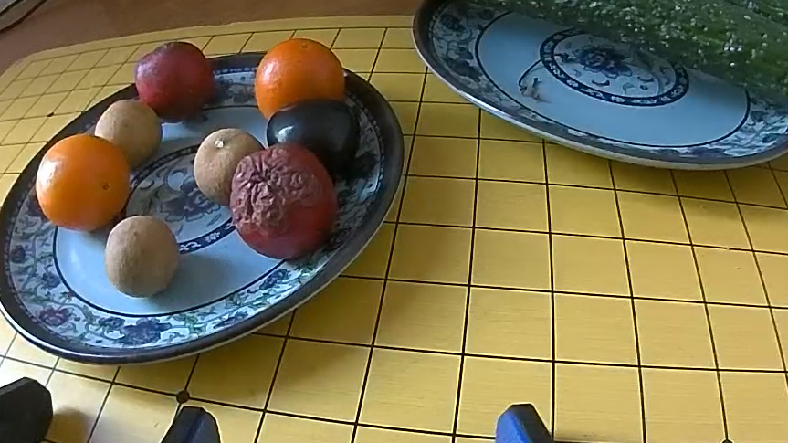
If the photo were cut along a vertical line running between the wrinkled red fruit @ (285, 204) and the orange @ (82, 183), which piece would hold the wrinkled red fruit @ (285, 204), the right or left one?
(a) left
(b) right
b
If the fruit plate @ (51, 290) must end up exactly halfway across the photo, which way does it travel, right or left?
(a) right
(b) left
a
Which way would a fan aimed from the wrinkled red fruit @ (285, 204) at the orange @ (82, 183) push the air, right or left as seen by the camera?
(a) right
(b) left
b
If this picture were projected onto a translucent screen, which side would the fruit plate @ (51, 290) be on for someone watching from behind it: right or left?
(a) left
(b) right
b
